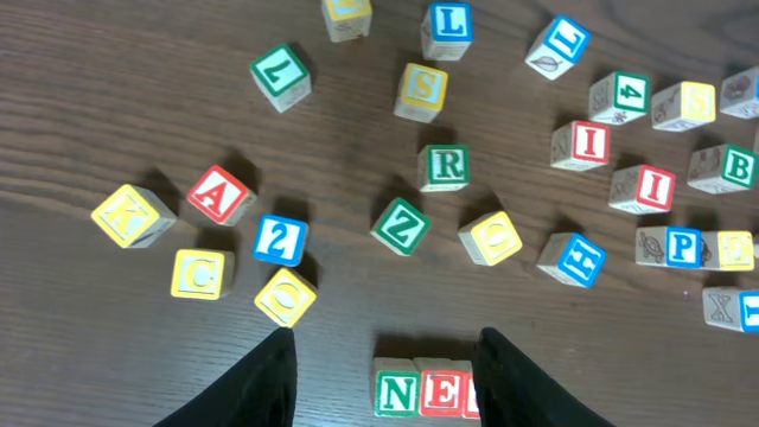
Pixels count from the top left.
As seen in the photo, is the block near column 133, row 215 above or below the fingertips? Above.
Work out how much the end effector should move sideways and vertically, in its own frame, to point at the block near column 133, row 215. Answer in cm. Left by 15.6 cm; down by 3.5 cm.
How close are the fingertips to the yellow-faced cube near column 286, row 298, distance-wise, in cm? 16.7 cm.
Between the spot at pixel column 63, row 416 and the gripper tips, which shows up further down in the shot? The spot at pixel column 63, row 416.
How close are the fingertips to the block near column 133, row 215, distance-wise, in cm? 21.5 cm.
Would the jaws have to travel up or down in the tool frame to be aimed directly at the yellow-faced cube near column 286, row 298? Down.
